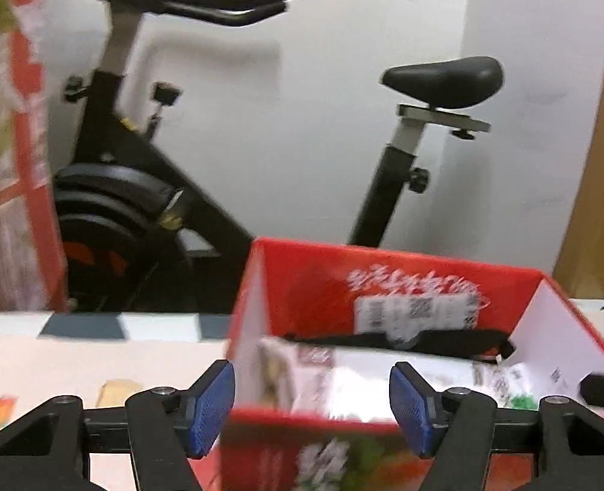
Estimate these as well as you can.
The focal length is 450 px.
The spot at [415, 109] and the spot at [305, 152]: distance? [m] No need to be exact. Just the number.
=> 0.36
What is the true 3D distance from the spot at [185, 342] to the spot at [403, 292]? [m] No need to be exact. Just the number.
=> 0.24
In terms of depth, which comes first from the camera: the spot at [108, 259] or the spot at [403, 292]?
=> spot at [403, 292]
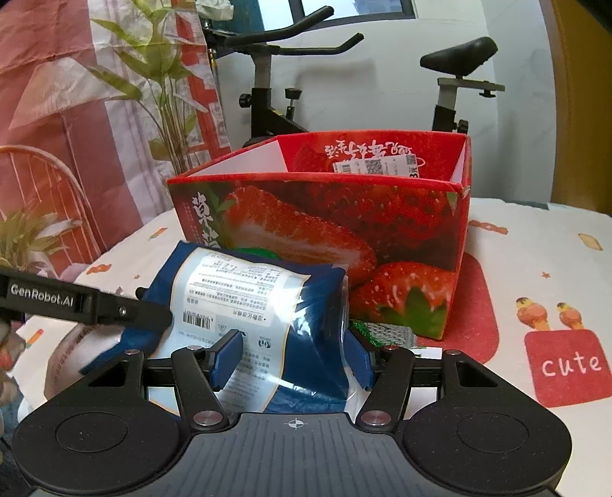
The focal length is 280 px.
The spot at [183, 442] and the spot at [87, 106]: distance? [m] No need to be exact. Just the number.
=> 0.64
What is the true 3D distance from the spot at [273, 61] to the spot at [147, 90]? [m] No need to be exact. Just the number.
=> 0.70
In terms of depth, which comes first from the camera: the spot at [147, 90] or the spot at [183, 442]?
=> spot at [183, 442]
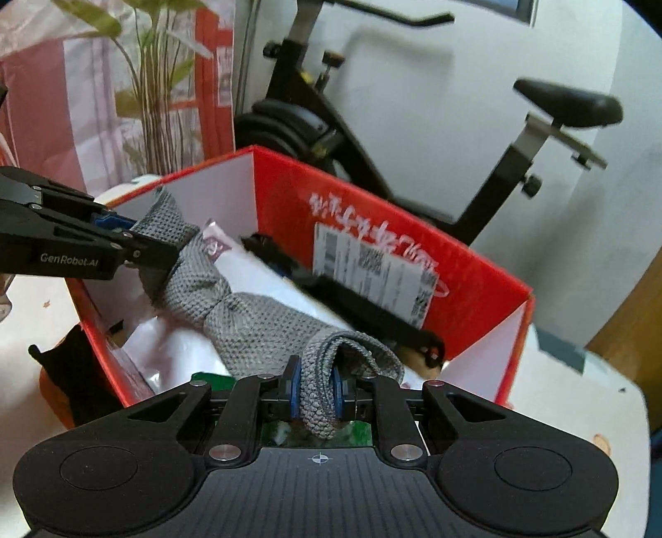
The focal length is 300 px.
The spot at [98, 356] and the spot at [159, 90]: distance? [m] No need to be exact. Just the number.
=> 0.57
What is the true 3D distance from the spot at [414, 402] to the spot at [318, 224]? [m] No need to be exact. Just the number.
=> 0.24
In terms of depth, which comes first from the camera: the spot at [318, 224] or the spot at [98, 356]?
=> spot at [98, 356]
